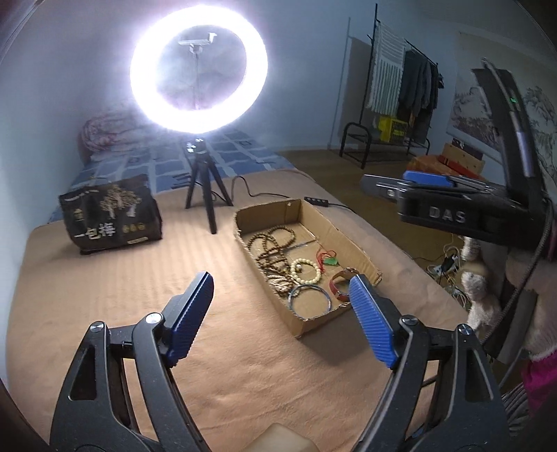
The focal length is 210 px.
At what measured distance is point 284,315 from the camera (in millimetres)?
278

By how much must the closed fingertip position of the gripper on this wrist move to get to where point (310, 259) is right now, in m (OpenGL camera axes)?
(0.060, -0.044, -0.276)

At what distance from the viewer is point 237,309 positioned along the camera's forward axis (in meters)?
0.31

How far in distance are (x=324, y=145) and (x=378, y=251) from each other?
194.2cm

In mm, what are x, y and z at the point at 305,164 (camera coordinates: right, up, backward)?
(219, 458, -1750)

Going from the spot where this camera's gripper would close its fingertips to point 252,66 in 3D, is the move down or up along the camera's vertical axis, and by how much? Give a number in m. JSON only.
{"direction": "up", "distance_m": 0.323}

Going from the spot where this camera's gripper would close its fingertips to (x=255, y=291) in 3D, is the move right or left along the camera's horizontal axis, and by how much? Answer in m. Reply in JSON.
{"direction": "left", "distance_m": 0.039}

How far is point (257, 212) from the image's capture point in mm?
442

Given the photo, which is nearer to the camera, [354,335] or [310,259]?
[354,335]

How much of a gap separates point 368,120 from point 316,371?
8.026 feet

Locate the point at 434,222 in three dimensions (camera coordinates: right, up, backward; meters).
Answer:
(0.084, -0.002, -0.093)

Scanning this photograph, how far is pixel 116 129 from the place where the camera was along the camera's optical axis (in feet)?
2.58

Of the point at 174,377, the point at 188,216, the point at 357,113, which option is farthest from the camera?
the point at 357,113

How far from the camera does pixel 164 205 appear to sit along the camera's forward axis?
520 mm

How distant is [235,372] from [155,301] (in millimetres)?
175

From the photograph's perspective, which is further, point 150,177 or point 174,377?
point 150,177

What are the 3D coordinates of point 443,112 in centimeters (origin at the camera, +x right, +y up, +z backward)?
(239.4, 155.6, -215.1)

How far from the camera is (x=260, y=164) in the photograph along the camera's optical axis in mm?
824

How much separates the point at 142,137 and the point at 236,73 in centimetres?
87.4

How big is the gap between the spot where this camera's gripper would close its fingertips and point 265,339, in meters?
0.20

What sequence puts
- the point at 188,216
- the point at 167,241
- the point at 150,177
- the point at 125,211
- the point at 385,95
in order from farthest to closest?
the point at 385,95 → the point at 150,177 → the point at 188,216 → the point at 167,241 → the point at 125,211

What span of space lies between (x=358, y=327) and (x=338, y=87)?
219.6cm

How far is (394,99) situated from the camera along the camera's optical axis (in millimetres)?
1690

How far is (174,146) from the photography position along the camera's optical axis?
968mm

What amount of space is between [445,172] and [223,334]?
1.75 metres

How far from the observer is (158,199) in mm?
541

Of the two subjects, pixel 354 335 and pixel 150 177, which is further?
pixel 150 177
